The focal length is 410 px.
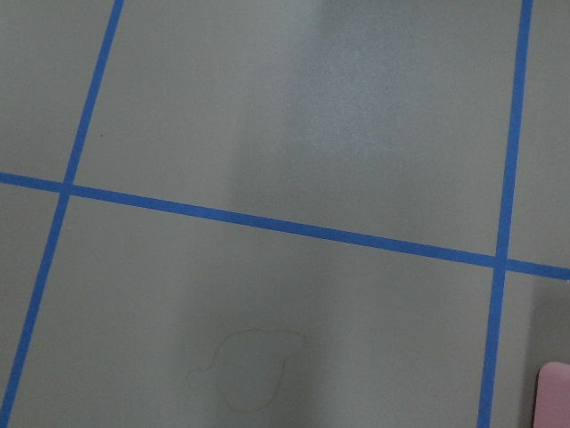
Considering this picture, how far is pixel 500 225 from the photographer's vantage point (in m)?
0.361

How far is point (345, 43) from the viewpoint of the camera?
398 millimetres

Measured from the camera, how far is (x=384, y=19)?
1.311ft

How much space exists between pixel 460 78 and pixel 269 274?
0.254 metres

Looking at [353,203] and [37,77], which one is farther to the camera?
[37,77]

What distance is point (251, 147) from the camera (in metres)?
0.386

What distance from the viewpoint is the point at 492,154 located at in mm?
371

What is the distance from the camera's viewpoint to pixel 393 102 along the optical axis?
385 millimetres

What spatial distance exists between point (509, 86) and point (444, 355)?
0.822ft

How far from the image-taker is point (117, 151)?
0.394 metres

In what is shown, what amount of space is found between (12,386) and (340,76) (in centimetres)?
41.1

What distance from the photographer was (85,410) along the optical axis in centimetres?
35.5

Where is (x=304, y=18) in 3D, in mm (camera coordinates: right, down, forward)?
(19, -191, 405)

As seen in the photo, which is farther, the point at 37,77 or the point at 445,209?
the point at 37,77

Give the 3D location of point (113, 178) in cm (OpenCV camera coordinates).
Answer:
(-16.3, -3.2, 39.0)

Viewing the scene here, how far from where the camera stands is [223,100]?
1.299 feet

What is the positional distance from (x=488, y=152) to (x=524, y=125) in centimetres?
4.2

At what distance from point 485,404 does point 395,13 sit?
0.361m

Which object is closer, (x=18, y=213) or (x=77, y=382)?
(x=77, y=382)

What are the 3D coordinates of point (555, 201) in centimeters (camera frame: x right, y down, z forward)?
(23.8, -1.0, 36.1)

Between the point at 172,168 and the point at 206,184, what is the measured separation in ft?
0.119
